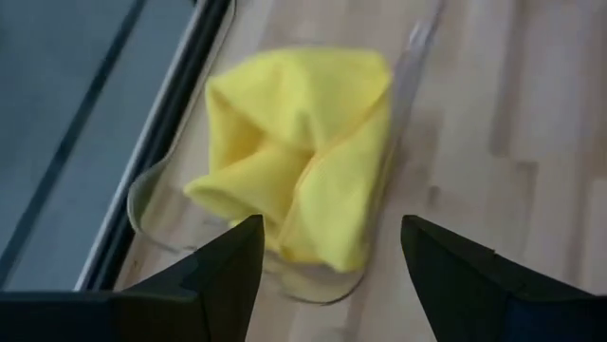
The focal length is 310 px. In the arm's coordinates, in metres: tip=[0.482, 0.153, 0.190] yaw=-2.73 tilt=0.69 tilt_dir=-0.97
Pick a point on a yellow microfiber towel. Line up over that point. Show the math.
Yellow microfiber towel: pixel (295, 161)
Going straight down, the gripper lands at: (345, 251)
Gap right in the picture ≈ -0.035 m
Gap up in the picture ≈ 0.067 m
Picture right, in the arm's axes = (cos(yaw), sin(yaw)) = (cos(-2.73), sin(-2.73)) = (-0.916, -0.400)
Picture up, in the arm's axes = (-sin(yaw), cos(yaw)) = (0.400, -0.916)
Move = gap right · picture right + gap up · picture up = -0.035 · (-0.916, -0.400) + 0.067 · (0.400, -0.916) = (0.059, -0.047) m
Goal = tip + move = (0.482, 0.153) + (0.059, -0.047) = (0.541, 0.106) m
Length of the move = √(0.059² + (-0.047)²) = 0.075 m
Lined up before the move (within 0.02 m)? 0.075 ≥ 0.02, so no
